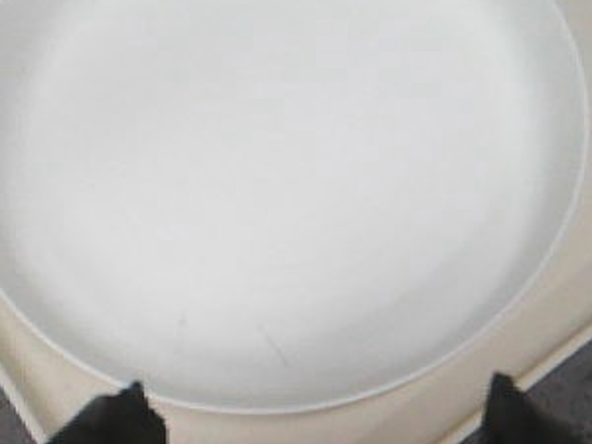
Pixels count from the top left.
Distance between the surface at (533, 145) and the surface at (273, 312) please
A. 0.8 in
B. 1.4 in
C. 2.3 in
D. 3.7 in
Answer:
D
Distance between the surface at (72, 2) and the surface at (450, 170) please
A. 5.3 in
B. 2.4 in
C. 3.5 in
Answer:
A
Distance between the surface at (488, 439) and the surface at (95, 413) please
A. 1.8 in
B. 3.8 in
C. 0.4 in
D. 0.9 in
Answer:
A
